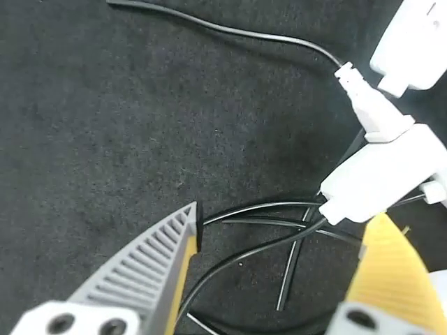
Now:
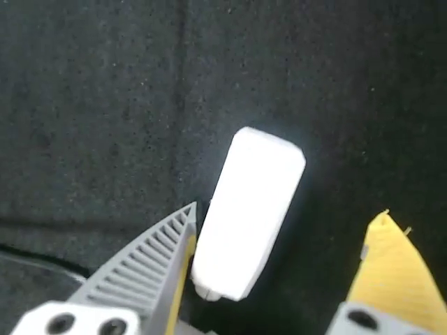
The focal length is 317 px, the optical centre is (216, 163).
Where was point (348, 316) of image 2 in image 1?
on the gripper
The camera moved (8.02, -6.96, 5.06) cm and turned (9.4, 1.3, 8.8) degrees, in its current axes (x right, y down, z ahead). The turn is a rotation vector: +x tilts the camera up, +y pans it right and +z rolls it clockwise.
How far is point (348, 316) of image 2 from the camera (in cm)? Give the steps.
Match in image 1: it moves with the camera, so can't triangulate
Estimated depth ≈ 7.2 cm
